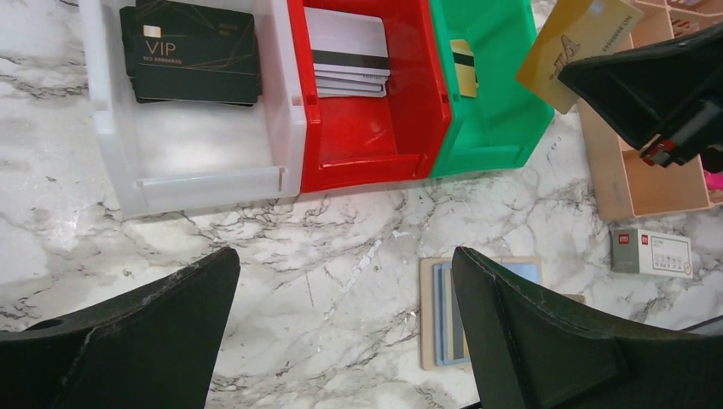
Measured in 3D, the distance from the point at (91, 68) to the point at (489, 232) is 362 mm.
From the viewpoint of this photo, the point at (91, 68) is 204 mm away.
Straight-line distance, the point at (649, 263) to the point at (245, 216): 474 mm.
